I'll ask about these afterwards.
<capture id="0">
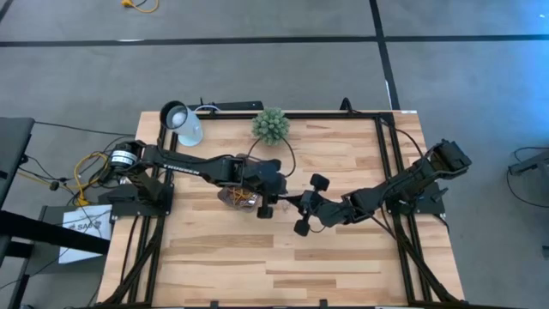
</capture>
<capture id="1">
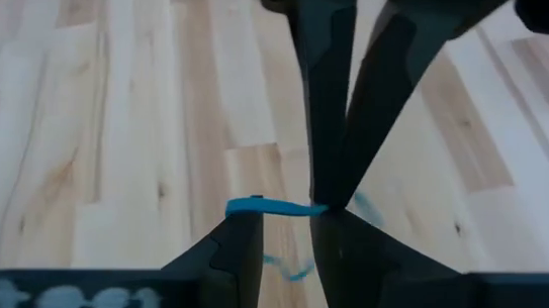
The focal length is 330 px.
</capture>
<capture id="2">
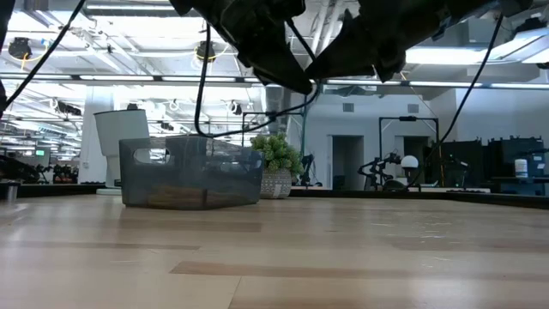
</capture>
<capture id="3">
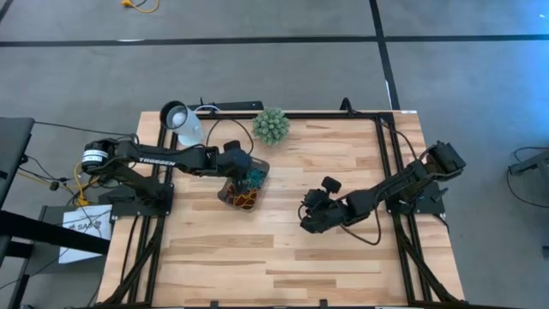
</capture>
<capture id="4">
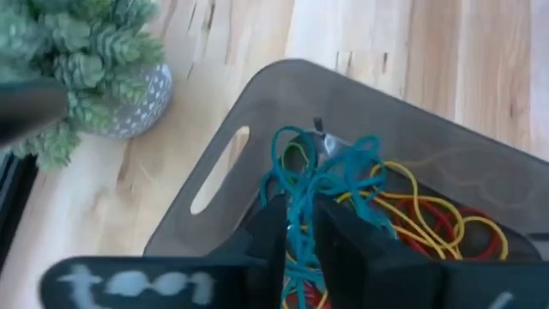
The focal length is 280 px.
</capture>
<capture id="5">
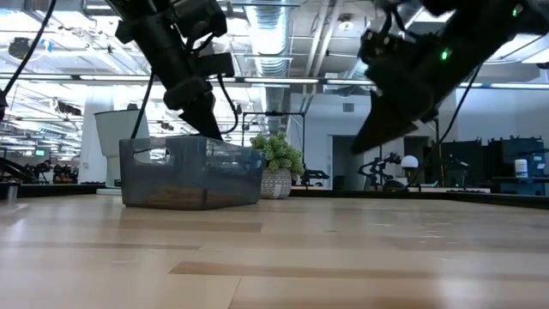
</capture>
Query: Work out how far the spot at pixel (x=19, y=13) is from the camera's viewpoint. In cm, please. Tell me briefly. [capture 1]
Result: Estimated at 37.8 centimeters.
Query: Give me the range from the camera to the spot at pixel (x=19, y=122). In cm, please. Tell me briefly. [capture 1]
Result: Around 30.8 centimeters.
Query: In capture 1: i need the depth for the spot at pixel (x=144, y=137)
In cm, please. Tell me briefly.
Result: 29.6 centimeters, roughly.
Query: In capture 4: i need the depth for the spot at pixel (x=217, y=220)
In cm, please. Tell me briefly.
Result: Somewhere near 18.2 centimeters.
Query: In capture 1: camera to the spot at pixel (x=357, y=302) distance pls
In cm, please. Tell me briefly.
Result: It's 7.0 centimeters away.
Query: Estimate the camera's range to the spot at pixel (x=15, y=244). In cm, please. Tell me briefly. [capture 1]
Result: It's about 25.5 centimeters away.
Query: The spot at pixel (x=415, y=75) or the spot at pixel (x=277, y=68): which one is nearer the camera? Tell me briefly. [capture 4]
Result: The nearer one is the spot at pixel (x=277, y=68).
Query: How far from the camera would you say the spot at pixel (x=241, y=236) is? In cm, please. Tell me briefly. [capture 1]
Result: 7.5 centimeters from the camera.
